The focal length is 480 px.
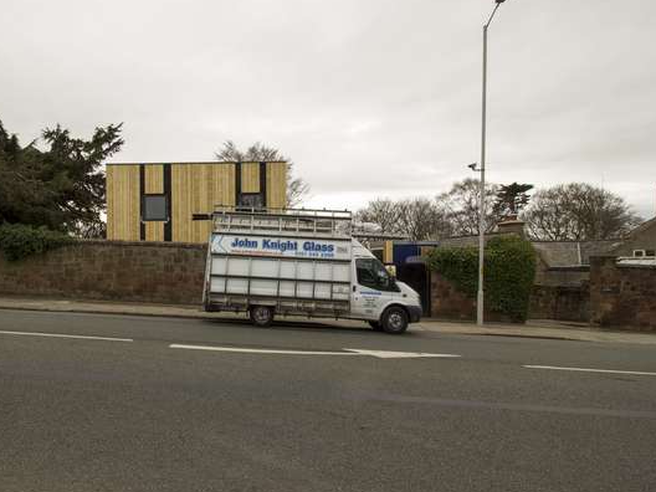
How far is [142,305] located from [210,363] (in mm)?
11420

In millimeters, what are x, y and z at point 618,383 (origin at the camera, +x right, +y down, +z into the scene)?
(4561, 2164, 7864)

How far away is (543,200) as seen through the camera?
190ft

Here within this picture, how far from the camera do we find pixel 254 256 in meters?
13.5

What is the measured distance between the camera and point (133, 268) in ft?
61.6

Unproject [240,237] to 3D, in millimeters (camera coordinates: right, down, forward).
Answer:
(-2502, -229, 13569)

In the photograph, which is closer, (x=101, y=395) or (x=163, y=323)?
(x=101, y=395)

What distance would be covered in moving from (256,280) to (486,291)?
981 cm

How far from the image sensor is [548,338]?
50.6ft

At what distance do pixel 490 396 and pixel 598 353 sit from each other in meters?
6.56

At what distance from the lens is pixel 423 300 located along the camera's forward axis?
19.5 metres

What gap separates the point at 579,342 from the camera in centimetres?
1461

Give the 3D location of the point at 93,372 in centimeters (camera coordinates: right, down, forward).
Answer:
(-334, 180, 670)

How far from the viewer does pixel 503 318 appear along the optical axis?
19057 millimetres

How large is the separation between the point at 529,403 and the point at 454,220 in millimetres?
55779

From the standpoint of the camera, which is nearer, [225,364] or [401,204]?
[225,364]

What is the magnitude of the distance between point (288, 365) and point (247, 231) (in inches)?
257

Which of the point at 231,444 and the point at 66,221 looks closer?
the point at 231,444

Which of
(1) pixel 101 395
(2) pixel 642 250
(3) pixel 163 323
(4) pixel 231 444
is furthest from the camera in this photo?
(2) pixel 642 250

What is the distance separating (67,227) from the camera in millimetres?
25209

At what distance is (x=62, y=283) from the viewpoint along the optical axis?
737 inches

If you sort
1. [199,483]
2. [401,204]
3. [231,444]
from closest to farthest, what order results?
[199,483] < [231,444] < [401,204]

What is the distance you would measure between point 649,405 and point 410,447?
3.91 metres
